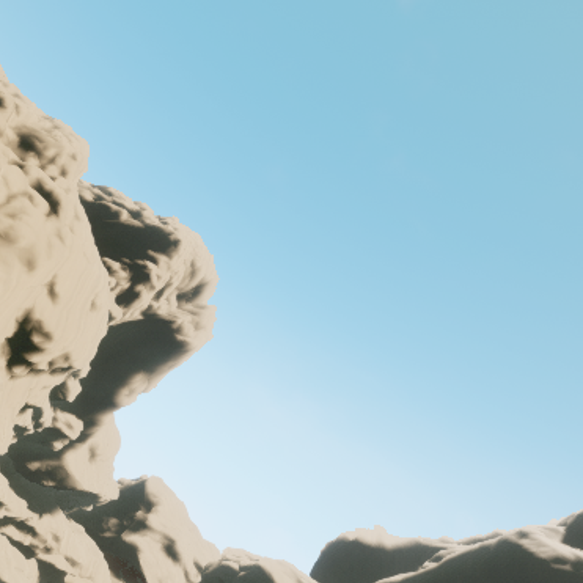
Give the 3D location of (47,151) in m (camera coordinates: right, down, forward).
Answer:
(-21.73, -12.49, 41.30)

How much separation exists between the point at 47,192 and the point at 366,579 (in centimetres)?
6802

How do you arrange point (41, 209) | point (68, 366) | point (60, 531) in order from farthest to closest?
1. point (60, 531)
2. point (68, 366)
3. point (41, 209)

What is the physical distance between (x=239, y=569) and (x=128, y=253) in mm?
40995

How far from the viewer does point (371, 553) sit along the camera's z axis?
7797 cm

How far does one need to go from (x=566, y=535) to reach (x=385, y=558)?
25628 millimetres

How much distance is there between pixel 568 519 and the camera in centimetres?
6392

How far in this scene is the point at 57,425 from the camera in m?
60.4

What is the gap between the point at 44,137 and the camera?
4190 centimetres

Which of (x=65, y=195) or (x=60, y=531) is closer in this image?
(x=65, y=195)

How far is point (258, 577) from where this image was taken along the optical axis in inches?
2208

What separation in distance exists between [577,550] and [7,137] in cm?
6558

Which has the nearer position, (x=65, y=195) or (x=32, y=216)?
(x=32, y=216)

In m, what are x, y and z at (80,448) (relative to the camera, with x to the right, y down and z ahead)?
(-30.75, 22.28, 70.68)

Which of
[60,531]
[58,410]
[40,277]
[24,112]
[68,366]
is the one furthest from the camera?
[60,531]

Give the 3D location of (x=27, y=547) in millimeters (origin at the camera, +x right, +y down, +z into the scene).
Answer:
(-33858, 32158, 62308)

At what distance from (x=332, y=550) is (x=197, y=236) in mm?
52900

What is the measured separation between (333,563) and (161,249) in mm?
54984

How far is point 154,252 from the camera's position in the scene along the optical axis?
190 feet

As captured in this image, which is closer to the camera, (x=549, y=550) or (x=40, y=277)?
(x=40, y=277)

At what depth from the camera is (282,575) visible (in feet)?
188

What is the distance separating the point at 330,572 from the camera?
7960cm

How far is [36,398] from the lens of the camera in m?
35.3
